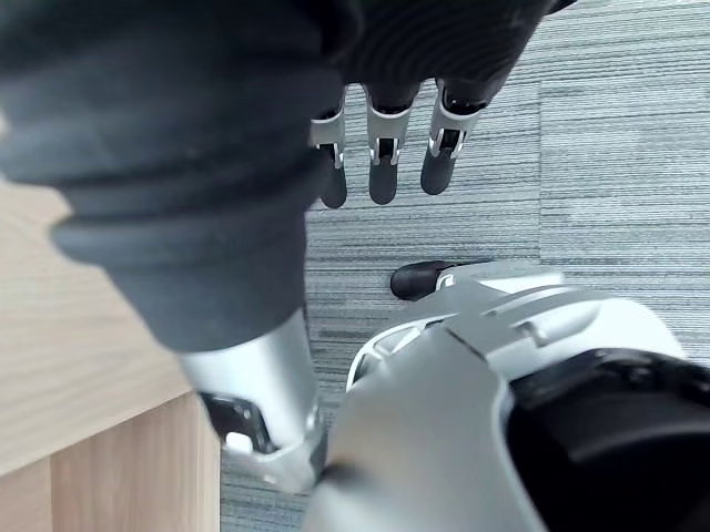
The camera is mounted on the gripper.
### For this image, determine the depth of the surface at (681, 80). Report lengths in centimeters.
52.0 cm.

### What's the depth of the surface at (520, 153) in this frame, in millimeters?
572 mm.

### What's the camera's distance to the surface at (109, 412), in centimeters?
42.8 cm.

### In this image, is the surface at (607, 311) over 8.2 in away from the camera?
No.

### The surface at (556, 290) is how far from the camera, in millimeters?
169 mm.

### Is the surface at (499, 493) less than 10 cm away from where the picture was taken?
Yes.

